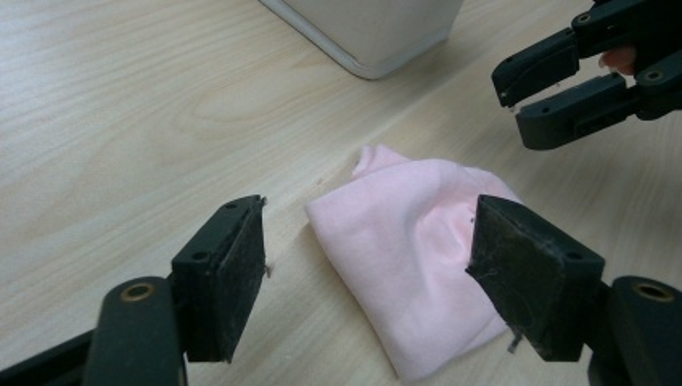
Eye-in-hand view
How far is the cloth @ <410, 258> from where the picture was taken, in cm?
Looks like 15.2 centimetres.
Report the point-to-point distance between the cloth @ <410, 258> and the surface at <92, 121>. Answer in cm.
Looks like 16.3 centimetres.
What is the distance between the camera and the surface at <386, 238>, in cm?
The camera is 14.7 centimetres from the surface at <386, 238>.
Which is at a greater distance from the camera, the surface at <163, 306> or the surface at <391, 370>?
The surface at <391, 370>, I'd say.
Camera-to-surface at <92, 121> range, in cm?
Approximately 16.6 centimetres.
